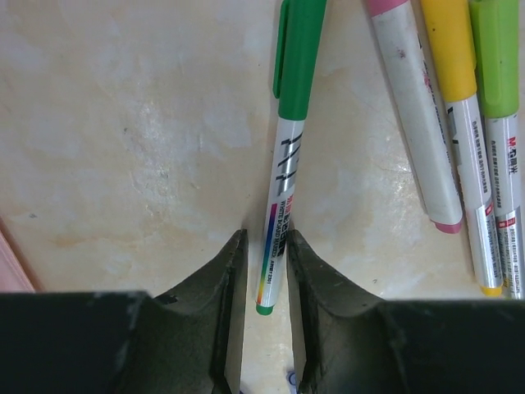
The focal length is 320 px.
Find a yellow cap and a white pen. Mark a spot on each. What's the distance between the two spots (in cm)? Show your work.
Yellow cap: pixel (447, 16), depth ≈ 10.0 cm
White pen: pixel (392, 16), depth ≈ 10.0 cm
Gap in the image plane ≈ 1.7 cm
Depth gap = 10.0 - 10.0 = 0.0 cm
Total distance = √(gap in the image plane² + depth gap²) = √(1.7² + 0.0²) = 1.7 cm
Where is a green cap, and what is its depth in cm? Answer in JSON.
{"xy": [301, 16], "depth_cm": 10.0}
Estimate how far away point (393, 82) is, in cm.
11.4
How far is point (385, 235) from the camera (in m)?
0.149
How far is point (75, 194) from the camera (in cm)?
14.6
